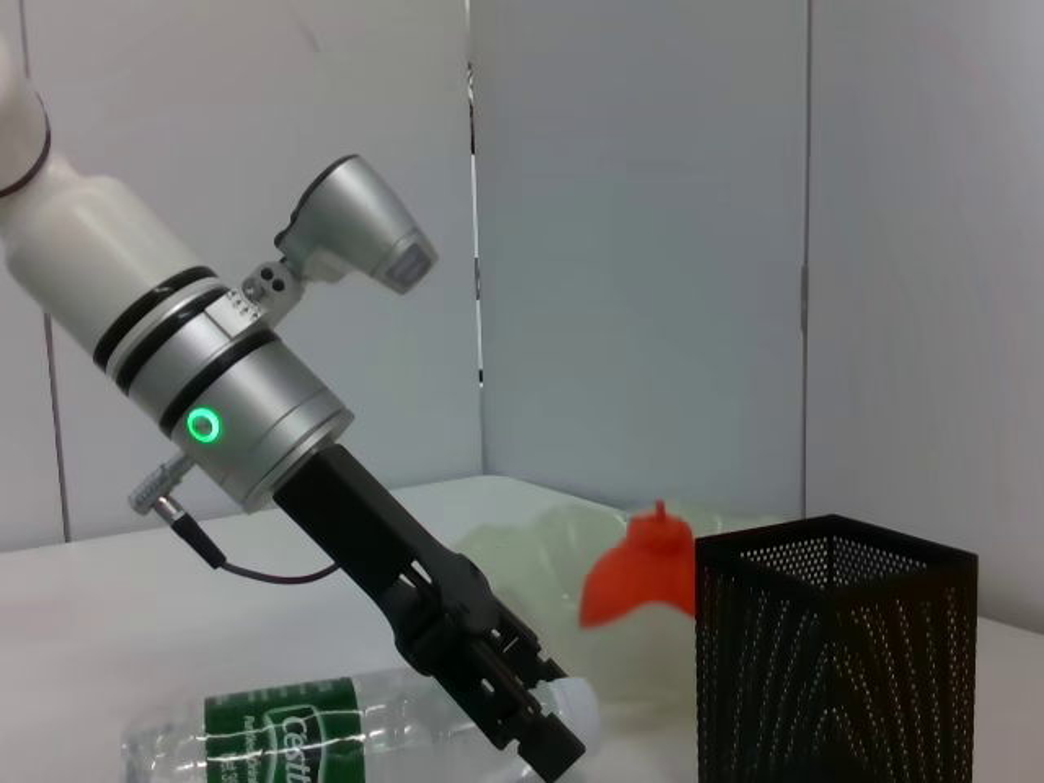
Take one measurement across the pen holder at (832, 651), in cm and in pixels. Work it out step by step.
Real size ≈ 9.7 cm
Edges: (697, 649), (974, 649)
Size in pixels = 974 - 697 = 277 px
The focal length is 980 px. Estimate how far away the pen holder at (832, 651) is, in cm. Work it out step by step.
Depth = focal length * real size / size in pixels = 980 * 9.7 / 277 = 34.3 cm
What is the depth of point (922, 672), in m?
0.345
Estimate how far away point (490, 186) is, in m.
0.992
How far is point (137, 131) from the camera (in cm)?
83.3
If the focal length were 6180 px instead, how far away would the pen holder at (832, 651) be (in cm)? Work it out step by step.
Depth = focal length * real size / size in pixels = 6180 * 9.7 / 277 = 216.4 cm
